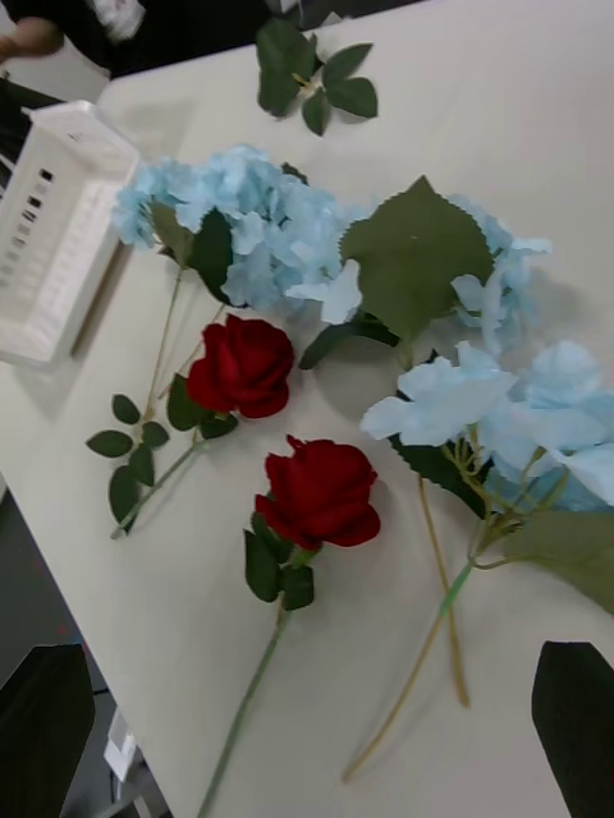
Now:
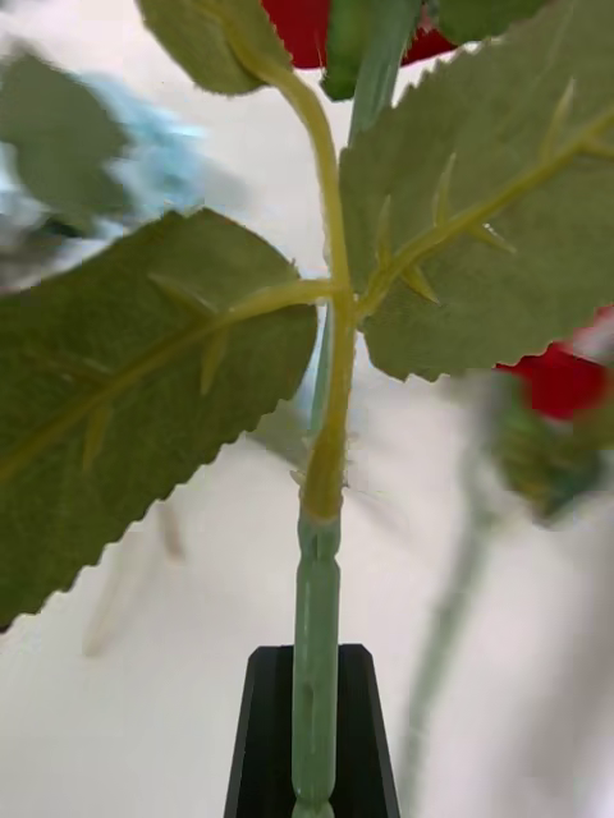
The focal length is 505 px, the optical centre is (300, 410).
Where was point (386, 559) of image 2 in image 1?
out of view
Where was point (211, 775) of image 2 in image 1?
out of view
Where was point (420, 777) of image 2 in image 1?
out of view
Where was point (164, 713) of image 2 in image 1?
out of view
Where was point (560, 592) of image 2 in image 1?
out of view
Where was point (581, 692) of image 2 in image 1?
out of view
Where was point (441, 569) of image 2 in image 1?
out of view
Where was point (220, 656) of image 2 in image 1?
out of view
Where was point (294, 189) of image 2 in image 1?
out of view
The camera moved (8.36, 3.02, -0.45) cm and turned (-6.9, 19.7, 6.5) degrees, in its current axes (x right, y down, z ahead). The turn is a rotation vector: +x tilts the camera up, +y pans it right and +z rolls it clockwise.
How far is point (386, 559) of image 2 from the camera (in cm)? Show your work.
Same point in image 1: out of view, so can't triangulate
Estimated depth ≈ 27.3 cm
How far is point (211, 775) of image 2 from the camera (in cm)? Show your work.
Same point in image 1: out of view, so can't triangulate
Estimated depth ≈ 30.0 cm
